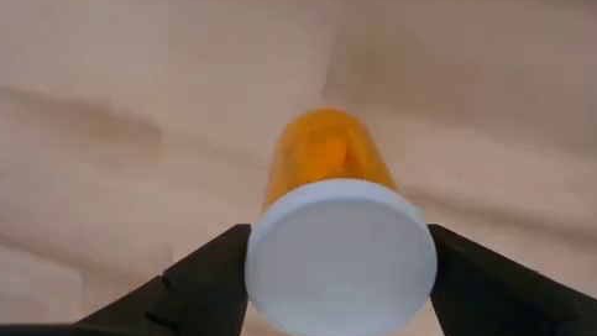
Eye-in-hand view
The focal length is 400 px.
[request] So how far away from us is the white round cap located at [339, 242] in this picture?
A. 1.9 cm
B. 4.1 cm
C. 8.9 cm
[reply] C
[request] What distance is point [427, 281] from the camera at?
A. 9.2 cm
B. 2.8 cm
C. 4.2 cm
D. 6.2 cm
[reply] A
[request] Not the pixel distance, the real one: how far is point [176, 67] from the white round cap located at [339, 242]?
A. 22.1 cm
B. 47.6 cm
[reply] A
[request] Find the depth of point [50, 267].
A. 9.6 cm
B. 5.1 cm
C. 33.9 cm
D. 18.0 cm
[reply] C
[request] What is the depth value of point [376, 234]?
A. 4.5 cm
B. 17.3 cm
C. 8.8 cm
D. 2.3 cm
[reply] C
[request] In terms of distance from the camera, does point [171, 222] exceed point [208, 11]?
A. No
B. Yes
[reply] B
